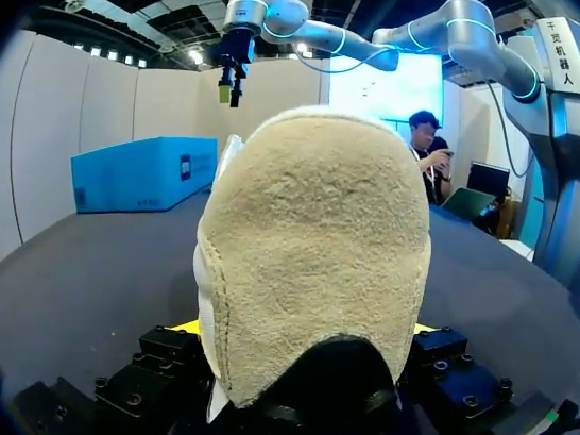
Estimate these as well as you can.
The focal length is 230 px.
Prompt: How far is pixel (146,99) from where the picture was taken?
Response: 6.2 feet

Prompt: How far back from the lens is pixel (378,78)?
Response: 5.2 feet

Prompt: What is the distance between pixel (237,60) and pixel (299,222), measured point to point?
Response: 1.7 feet

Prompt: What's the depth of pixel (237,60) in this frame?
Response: 1.3 feet

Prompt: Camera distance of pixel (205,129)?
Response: 8.0 feet

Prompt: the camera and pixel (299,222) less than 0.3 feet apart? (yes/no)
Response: yes

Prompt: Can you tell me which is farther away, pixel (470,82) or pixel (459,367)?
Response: pixel (470,82)

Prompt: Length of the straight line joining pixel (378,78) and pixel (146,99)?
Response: 7.9 feet

